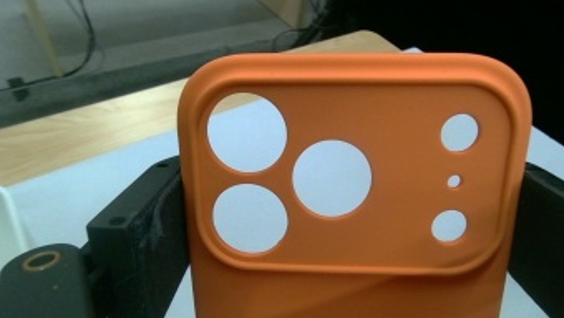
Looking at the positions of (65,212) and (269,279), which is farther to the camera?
(65,212)

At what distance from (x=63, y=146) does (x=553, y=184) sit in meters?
0.427

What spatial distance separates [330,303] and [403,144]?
4.2cm

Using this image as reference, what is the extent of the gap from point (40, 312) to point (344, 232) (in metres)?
0.058

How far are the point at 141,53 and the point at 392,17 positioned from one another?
42.54 inches

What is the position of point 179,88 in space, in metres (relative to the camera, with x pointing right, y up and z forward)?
(-0.132, 0.092, 0.477)

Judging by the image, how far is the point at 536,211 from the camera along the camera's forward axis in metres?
0.076

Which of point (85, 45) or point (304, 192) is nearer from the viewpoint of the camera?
point (304, 192)

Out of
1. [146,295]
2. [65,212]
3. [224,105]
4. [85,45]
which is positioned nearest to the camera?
[146,295]

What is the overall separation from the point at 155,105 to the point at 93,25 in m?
1.578

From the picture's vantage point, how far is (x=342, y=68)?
0.245 feet

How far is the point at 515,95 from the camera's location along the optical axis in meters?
0.072

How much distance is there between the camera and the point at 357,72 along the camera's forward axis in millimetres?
74

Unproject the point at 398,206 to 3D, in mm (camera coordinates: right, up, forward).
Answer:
(27, -11, 80)

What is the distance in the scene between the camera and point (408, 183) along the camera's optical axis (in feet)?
0.258

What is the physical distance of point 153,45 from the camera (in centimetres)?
169.0

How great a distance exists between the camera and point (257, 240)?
0.317 m

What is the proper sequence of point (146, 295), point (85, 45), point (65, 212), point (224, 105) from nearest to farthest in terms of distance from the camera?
point (146, 295), point (65, 212), point (224, 105), point (85, 45)

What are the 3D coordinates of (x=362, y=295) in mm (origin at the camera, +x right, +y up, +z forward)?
(19, -33, 85)

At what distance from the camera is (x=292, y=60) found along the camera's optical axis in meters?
0.076

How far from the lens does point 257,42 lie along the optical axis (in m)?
1.833
